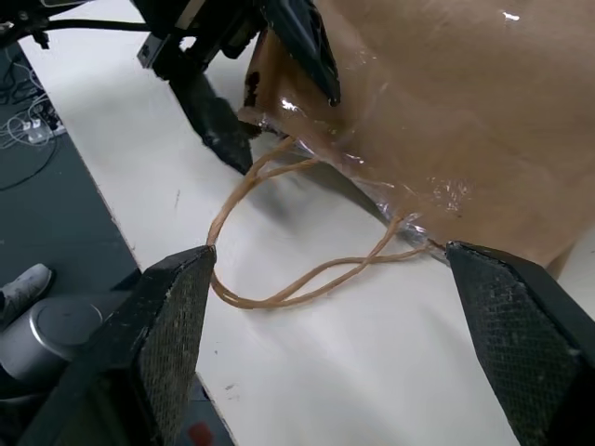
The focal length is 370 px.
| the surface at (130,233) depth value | 0.26 m |
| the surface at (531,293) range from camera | 0.07 m |
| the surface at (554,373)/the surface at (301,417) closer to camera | the surface at (554,373) |
